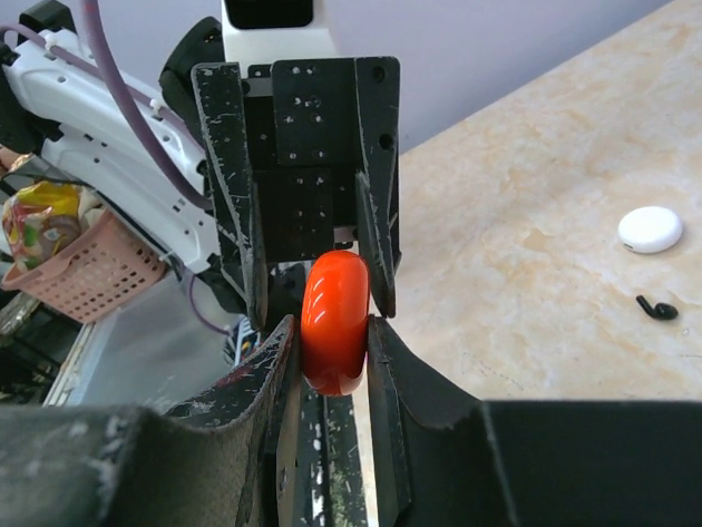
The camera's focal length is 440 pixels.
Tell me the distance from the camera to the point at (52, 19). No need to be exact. ~354 mm
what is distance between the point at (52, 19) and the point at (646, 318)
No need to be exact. ~545 mm
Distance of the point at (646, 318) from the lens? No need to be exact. ~355 mm
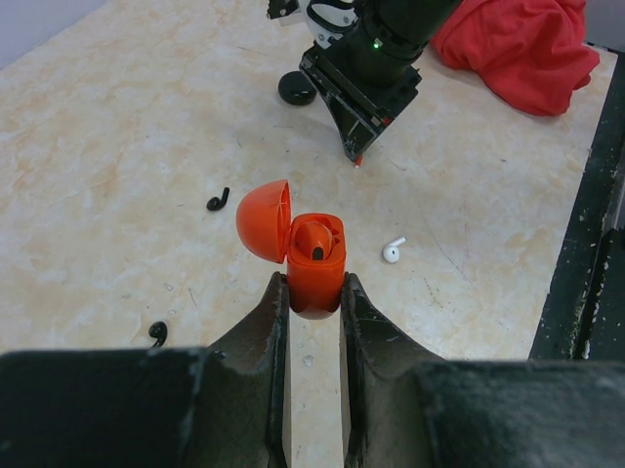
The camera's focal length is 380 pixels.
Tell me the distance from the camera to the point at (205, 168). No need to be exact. ~423 mm
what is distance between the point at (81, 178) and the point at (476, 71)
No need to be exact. ~506 mm
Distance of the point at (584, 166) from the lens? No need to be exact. ~438 mm
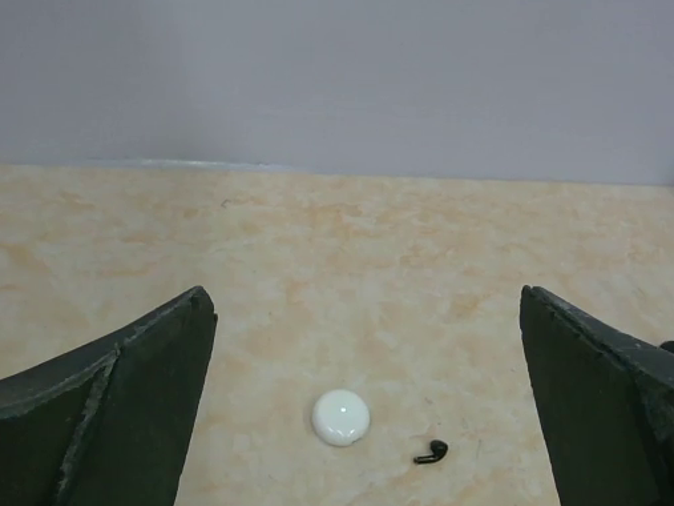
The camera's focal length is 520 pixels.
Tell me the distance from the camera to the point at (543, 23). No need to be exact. ~642 mm
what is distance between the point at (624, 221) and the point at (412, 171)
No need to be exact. ~343 mm
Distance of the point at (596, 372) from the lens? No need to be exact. ~98 mm
